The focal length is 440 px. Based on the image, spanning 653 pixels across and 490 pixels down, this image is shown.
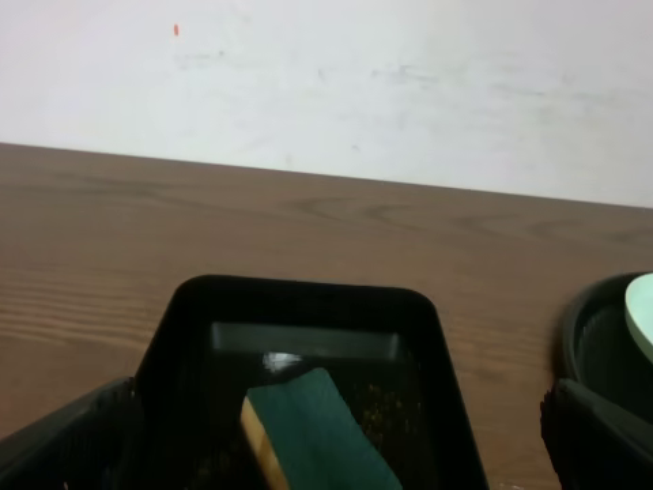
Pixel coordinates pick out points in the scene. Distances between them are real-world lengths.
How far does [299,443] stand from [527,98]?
50.1cm

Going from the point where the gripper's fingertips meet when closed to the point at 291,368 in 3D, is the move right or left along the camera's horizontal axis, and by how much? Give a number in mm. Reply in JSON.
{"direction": "left", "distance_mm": 27}

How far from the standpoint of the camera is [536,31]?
50.5 cm

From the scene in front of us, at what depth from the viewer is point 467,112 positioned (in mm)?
556

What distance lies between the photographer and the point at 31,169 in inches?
21.99

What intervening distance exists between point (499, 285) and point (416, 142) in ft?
0.785

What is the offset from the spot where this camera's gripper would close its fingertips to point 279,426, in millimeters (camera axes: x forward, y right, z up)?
(142, -28, -63)

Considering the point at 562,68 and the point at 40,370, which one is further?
the point at 562,68

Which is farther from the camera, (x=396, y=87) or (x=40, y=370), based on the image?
(x=396, y=87)

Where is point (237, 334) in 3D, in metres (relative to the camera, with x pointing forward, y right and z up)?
(0.334, -0.067, -0.067)

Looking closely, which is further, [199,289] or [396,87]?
[396,87]

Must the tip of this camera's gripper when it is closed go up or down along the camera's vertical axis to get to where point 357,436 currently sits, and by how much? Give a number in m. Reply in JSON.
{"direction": "down", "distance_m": 0.068}

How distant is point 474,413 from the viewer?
294mm

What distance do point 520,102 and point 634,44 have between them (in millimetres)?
140

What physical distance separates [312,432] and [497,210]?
16.85 inches

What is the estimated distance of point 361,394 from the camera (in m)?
0.298

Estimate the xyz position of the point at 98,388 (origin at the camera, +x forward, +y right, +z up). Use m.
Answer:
(0.290, -0.148, -0.093)

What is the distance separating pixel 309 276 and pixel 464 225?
22.0 cm

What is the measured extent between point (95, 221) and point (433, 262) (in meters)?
0.351

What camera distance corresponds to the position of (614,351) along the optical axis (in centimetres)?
35.0

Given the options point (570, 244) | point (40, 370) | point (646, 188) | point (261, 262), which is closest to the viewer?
point (40, 370)

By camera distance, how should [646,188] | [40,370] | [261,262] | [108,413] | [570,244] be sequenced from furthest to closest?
[646,188], [570,244], [261,262], [40,370], [108,413]

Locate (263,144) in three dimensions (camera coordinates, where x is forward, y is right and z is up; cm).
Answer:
(59.4, -8.4, 13.3)

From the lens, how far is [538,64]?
52.3 centimetres

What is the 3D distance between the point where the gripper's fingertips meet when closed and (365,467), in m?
0.148

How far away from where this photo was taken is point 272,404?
0.811 feet

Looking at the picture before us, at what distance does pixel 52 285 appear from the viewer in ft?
1.228
